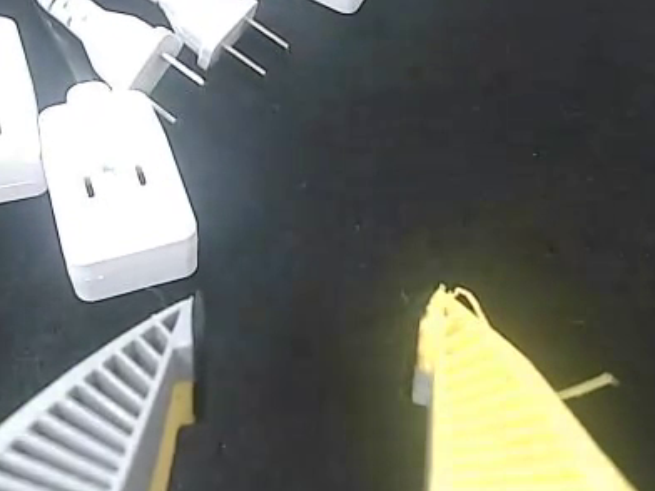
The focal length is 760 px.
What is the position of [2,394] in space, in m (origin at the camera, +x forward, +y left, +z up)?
(0.167, 0.072, -0.033)

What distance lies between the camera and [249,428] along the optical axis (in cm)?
17.5

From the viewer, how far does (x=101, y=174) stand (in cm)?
17.5

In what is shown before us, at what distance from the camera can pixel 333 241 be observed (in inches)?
7.82

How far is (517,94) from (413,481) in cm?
11.9

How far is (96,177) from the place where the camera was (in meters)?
0.174

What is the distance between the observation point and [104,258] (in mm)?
166

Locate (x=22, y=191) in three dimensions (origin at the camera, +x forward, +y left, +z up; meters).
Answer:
(0.182, 0.075, 0.013)

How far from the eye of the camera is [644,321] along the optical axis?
0.205 metres

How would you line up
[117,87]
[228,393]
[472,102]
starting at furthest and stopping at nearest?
[472,102], [117,87], [228,393]

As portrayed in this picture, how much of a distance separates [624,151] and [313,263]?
0.334ft

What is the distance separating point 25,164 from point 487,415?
123 mm

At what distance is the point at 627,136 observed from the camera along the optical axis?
23.1 centimetres

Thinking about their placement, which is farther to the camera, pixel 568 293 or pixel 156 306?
pixel 568 293

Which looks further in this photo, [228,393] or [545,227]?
[545,227]

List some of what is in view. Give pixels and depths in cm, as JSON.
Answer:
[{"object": "two-prong plug", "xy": [196, 9], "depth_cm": 21.1}]

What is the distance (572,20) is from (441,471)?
0.195 metres

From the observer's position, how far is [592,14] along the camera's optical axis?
252 millimetres
